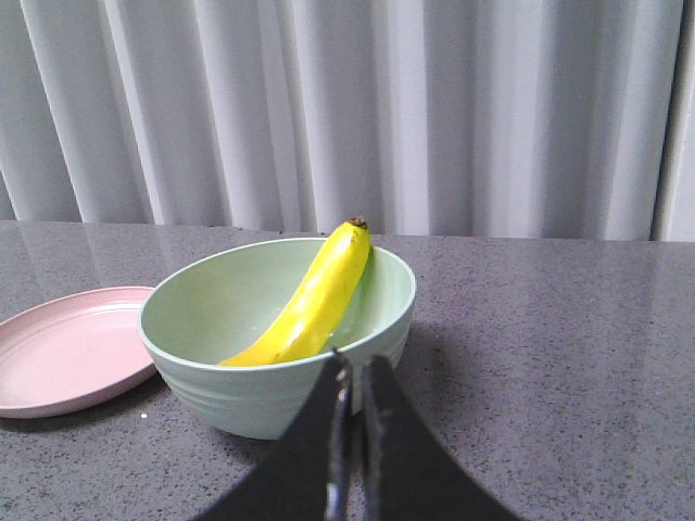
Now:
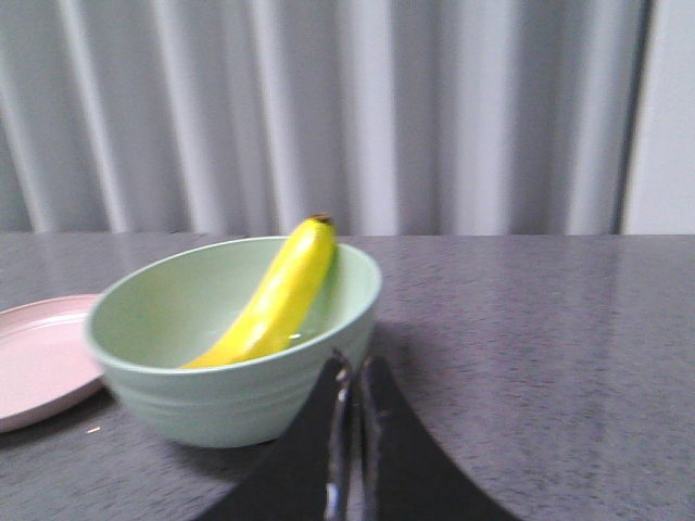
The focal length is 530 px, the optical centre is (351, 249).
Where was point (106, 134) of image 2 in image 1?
[149, 129]
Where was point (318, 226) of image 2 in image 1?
[355, 229]
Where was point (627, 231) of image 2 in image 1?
[664, 238]
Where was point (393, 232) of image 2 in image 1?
[427, 232]
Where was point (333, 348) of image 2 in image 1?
[374, 352]
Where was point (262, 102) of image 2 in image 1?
[300, 101]
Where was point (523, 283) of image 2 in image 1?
[558, 289]
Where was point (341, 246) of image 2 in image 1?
[377, 249]
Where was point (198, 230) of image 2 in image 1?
[235, 224]
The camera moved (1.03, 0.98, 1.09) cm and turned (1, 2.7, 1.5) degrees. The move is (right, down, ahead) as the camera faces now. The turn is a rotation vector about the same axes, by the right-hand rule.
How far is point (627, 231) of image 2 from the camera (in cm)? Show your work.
Match in image 1: (664, 238)
Lens distortion: small
With the camera's turn undone = (664, 238) rotated by (-1, -2.7, -1.5) degrees = (631, 240)
Disparity in y = 240 - 231 = 9 px, too small to triangulate
Estimated depth: about 64.7 cm
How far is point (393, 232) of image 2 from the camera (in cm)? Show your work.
Match in image 1: (427, 232)
Lens distortion: small
With the camera's turn undone = (427, 232) rotated by (-1, -2.7, -1.5) degrees = (401, 240)
Disparity in x = 401 - 393 = 8 px, too small to triangulate
Estimated depth: about 71.4 cm
